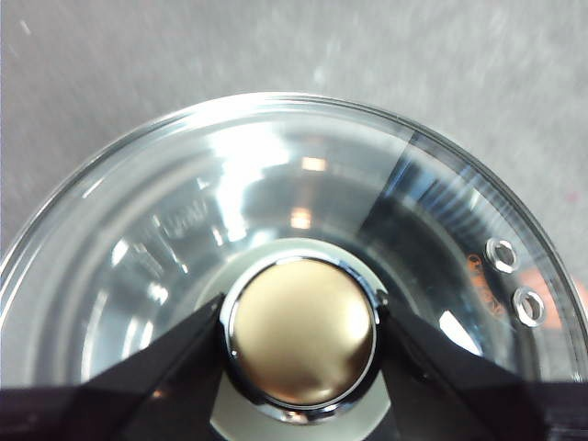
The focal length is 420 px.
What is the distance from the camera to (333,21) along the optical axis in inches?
17.57

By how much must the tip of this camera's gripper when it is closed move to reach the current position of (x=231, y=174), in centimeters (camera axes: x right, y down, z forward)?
(-3.4, -5.0, 7.2)

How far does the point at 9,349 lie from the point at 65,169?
0.826ft

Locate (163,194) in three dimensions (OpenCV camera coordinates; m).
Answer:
(-0.064, -0.013, 0.196)

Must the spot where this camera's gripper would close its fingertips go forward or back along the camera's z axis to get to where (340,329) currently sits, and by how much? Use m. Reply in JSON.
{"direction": "back", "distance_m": 0.029}

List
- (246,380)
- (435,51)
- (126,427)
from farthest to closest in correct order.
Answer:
(435,51), (246,380), (126,427)

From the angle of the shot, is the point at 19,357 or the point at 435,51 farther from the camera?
the point at 435,51

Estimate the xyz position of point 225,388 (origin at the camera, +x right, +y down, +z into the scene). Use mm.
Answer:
(-21, 47, 117)

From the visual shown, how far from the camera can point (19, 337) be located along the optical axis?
0.522 feet

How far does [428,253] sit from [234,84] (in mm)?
288

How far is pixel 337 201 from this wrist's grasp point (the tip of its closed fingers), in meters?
0.09

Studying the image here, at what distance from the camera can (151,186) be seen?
0.19 meters

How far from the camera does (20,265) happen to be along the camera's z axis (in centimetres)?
16.0

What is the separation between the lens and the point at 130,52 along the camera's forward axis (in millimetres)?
415

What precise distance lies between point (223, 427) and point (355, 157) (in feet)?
0.45

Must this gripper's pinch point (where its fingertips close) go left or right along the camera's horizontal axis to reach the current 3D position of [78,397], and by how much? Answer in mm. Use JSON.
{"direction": "left", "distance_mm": 30}

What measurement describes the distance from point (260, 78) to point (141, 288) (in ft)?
0.92

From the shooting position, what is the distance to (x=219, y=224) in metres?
0.21

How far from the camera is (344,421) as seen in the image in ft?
0.40

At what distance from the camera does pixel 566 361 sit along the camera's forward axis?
0.16 metres

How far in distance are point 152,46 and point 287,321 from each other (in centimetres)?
40.1

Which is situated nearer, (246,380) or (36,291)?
(246,380)

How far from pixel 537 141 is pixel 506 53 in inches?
4.19

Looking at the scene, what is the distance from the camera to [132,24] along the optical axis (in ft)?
1.40

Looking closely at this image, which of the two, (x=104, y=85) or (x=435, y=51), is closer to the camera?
(x=104, y=85)

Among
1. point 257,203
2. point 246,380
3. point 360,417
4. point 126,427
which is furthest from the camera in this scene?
point 257,203

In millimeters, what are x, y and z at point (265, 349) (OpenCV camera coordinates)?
(-9, 31, 102)
